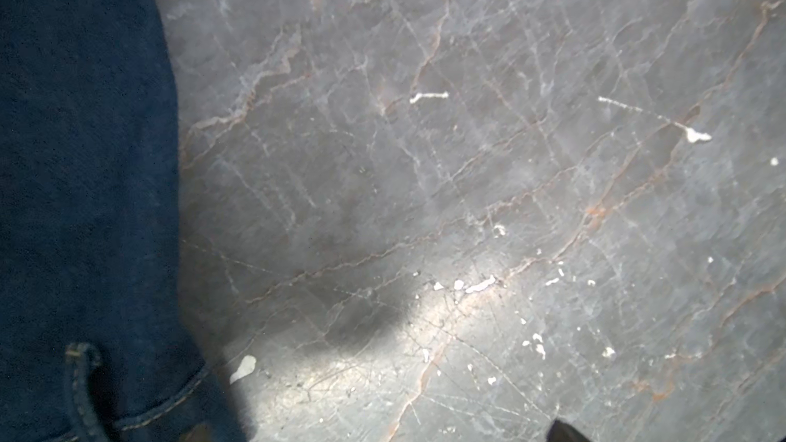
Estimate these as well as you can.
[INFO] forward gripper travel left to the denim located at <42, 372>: 1.4 centimetres
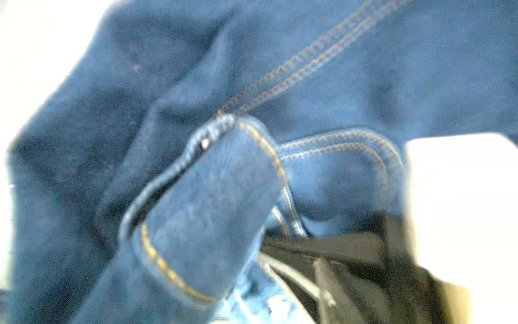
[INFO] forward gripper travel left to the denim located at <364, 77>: 2.9 centimetres
